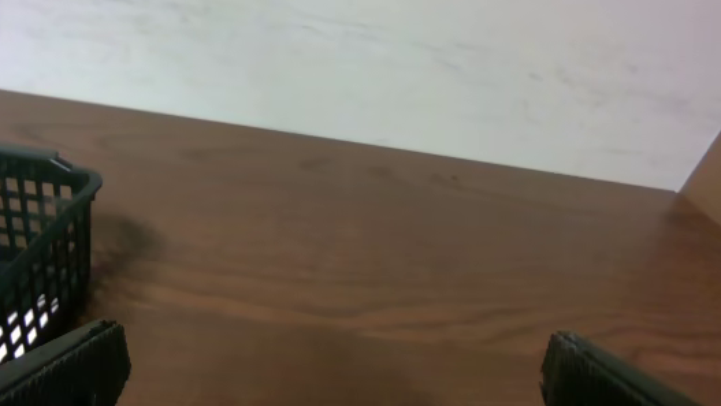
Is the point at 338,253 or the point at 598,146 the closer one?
the point at 338,253

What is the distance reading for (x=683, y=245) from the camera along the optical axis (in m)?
0.55

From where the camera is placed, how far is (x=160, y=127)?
55.3cm

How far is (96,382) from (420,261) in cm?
35.2

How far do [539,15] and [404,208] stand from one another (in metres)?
0.29

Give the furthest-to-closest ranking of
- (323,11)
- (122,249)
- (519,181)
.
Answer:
(519,181) → (323,11) → (122,249)

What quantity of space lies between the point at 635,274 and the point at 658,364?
0.430ft

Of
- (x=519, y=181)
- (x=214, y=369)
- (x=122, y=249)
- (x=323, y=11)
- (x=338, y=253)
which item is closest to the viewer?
(x=214, y=369)

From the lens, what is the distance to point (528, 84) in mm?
597

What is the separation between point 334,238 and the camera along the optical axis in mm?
424

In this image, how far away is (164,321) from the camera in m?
0.30

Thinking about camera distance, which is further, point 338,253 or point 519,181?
point 519,181

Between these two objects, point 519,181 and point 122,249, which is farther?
point 519,181

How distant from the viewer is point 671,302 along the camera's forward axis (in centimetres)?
43.9

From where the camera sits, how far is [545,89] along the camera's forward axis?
601 millimetres

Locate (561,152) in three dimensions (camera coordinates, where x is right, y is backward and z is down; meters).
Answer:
(0.286, -0.652, -0.073)

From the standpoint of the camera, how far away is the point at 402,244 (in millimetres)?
437

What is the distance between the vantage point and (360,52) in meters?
0.56

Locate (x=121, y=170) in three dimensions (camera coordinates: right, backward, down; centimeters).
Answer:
(-25.4, -45.3, -3.5)

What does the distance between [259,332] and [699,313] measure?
40.6cm

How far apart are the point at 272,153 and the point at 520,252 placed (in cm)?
30.7

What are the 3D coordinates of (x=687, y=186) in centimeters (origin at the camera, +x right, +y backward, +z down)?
(48.5, -68.7, -2.5)

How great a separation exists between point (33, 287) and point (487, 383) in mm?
289
